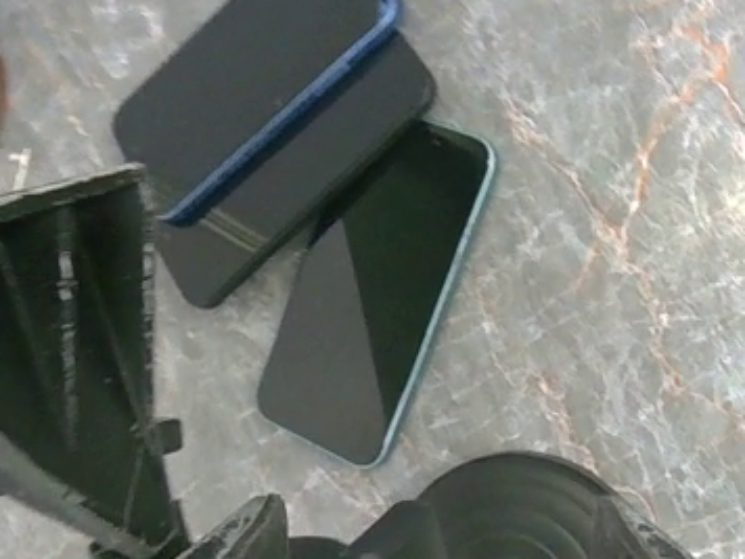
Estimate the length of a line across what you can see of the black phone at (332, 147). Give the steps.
True size ≈ 14.7 cm
Edges: (172, 277), (428, 71)
Size in the image = √((428 - 172)² + (277 - 71)²) = 329 px
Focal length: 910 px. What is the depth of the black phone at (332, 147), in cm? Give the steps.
Depth = focal length · true size / size in the image = 910 · 14.7 / 329 = 40.7 cm
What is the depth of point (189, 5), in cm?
42.5
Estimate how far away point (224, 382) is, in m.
0.42
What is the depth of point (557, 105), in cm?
36.6
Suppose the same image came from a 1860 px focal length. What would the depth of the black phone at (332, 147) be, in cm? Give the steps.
Depth = focal length · true size / size in the image = 1860 · 14.7 / 329 = 83.1 cm
